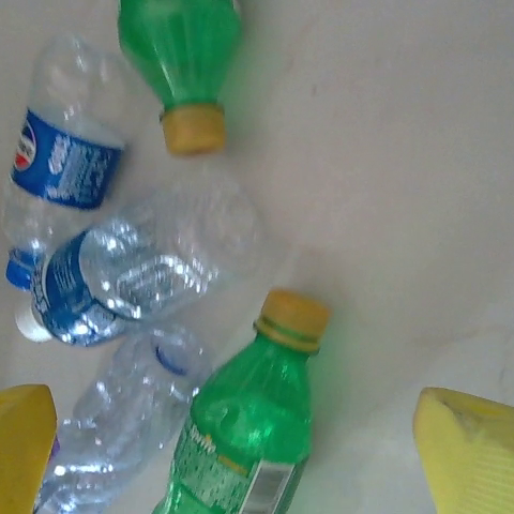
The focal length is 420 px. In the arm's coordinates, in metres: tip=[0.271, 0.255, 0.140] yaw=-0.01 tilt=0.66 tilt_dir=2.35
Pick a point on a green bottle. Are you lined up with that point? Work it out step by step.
Green bottle: pixel (242, 454)
Where the gripper would land, going straight down: (357, 323)
Error right in the image ≈ -0.034 m
Error up in the image ≈ -0.048 m
Image right, in the arm's axes = (cos(yaw), sin(yaw)) = (cos(-0.01), sin(-0.01)) = (1.000, -0.010)
Image up, in the arm's axes = (-sin(yaw), cos(yaw)) = (0.010, 1.000)
Move = error right × image right + error up × image up = -0.034 × (1.000, -0.010) + (-0.048) × (0.010, 1.000) = (-0.034, -0.048) m
Goal = tip + move = (0.271, 0.255) + (-0.034, -0.048) = (0.237, 0.207) m
Length of the move = √((-0.034)² + (-0.048)²) = 0.059 m
Lined up (within 0.02 m)? 0.059 ≥ 0.02, so no
